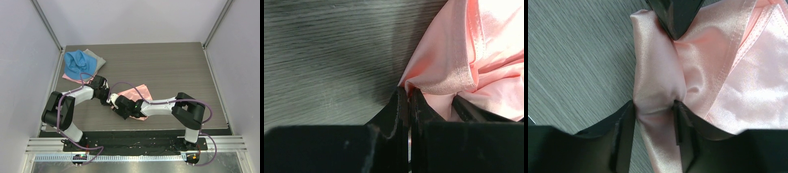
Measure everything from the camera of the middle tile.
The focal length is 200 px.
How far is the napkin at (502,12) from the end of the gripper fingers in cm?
10 cm.

